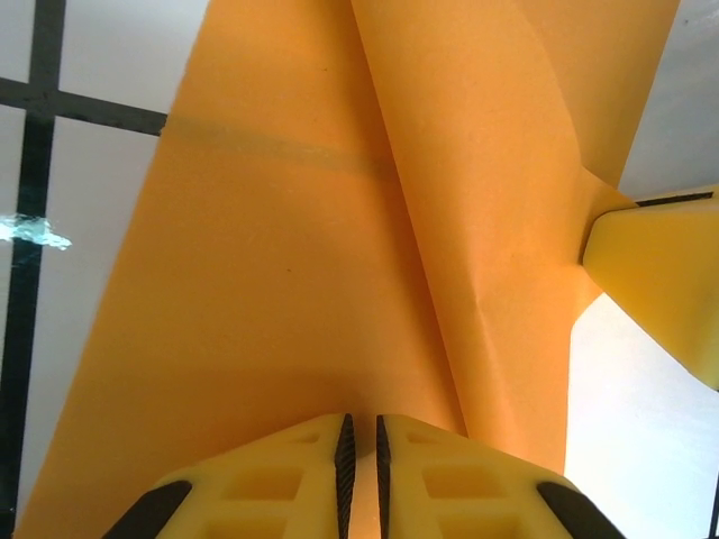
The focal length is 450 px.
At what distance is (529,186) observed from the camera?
0.100 meters

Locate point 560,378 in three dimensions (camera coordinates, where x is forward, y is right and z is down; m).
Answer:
(0.114, 0.052, 0.027)

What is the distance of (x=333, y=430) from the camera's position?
0.081 meters

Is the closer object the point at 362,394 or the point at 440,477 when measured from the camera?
the point at 440,477

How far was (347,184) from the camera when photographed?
0.285ft

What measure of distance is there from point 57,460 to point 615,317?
133 mm

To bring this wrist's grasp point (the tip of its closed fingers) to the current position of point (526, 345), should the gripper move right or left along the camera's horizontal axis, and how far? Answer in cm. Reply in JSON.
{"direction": "right", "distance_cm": 3.8}

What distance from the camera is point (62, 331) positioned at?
7.3cm

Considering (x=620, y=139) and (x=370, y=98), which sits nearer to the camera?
(x=370, y=98)

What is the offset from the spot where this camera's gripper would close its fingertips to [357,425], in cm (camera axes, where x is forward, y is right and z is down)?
(0.0, -0.1, -0.2)

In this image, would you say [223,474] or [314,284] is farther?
[314,284]

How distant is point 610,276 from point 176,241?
3.66 inches

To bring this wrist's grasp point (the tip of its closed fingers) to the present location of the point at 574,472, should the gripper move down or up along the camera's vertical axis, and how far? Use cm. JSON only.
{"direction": "down", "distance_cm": 2.1}

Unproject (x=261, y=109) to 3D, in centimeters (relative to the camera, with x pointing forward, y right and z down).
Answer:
(8.0, -1.7, -2.9)

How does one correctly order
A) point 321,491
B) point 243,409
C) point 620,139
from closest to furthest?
point 321,491, point 243,409, point 620,139

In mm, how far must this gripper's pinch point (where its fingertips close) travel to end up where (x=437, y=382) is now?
20

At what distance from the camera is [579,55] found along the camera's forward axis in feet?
0.353

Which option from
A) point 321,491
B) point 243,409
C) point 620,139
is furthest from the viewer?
point 620,139

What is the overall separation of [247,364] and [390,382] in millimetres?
31

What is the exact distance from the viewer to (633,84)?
0.116 metres

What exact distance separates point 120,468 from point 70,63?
0.225 ft

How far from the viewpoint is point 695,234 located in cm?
8.3

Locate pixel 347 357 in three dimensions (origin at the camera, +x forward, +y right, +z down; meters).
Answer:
(0.091, -0.002, 0.017)

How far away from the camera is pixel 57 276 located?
2.83 inches

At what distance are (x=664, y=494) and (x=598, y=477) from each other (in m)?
0.033

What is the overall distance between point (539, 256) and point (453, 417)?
4.3 cm

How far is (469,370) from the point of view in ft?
0.323
